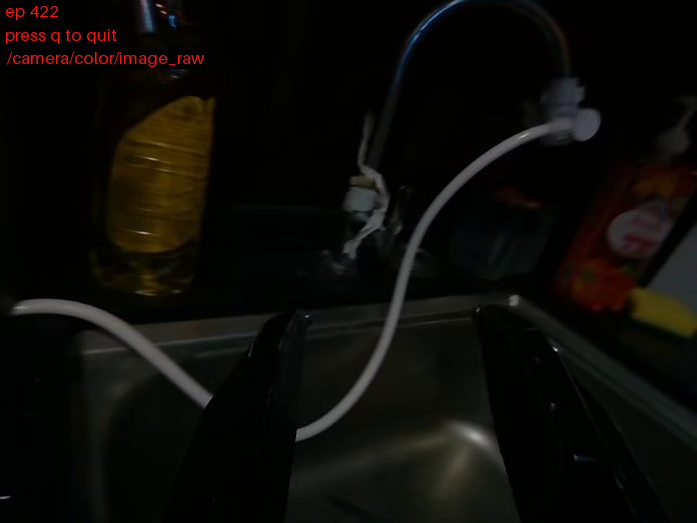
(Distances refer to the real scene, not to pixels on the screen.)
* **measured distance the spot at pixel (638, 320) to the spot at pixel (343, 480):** 42.4 centimetres
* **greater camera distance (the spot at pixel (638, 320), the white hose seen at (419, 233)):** The spot at pixel (638, 320)
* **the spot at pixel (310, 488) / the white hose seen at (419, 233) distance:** 28.9 centimetres
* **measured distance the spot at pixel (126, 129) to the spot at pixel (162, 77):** 4.6 centimetres
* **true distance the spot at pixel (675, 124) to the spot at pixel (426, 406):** 44.7 centimetres
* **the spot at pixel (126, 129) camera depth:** 30.4 centimetres
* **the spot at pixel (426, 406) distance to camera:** 55.2 centimetres
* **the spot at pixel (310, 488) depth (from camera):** 45.7 centimetres
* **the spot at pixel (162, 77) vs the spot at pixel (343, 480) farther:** The spot at pixel (343, 480)
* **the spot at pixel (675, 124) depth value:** 50.9 centimetres
